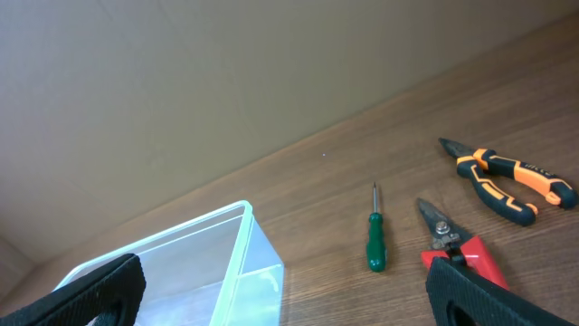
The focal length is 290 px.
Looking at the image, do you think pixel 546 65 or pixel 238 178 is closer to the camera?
pixel 546 65

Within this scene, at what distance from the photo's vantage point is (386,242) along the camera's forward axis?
308 millimetres

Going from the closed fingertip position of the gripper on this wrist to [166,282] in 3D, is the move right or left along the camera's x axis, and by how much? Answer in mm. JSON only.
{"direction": "left", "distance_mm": 166}

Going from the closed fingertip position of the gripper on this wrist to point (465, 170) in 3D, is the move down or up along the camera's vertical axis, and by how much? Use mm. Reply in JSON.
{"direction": "up", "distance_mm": 26}

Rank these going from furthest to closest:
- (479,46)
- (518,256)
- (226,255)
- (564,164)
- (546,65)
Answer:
1. (479,46)
2. (546,65)
3. (226,255)
4. (564,164)
5. (518,256)

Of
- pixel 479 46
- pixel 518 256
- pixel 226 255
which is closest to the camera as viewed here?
pixel 518 256

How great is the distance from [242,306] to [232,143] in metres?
0.457

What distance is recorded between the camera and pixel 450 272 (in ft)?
0.273

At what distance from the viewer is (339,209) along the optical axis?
0.389 m

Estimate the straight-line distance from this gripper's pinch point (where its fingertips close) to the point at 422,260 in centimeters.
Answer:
21.5

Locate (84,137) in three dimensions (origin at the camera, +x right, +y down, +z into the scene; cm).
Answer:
(-46.8, -5.8, 67.2)

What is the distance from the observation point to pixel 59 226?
831mm

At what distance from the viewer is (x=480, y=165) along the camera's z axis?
0.309 m

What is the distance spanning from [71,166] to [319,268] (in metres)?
0.699

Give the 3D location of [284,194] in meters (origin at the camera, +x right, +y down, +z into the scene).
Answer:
(-0.004, 0.054, 0.492)

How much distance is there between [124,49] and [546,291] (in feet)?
2.258

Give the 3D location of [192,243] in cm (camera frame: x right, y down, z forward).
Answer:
(-11.6, 10.0, 36.0)

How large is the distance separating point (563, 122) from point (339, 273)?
293mm

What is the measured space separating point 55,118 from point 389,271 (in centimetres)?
74.9

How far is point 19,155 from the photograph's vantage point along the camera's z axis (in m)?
0.710

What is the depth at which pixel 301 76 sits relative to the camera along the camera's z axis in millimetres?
572

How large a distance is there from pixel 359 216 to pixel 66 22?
629 millimetres

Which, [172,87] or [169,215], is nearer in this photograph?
[172,87]

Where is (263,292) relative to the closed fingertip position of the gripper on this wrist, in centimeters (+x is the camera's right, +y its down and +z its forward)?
(-2.2, 9.0, 18.6)

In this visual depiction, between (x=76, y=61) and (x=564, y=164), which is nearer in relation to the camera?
(x=564, y=164)

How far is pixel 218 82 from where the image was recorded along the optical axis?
589 mm

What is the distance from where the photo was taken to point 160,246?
1.213 feet
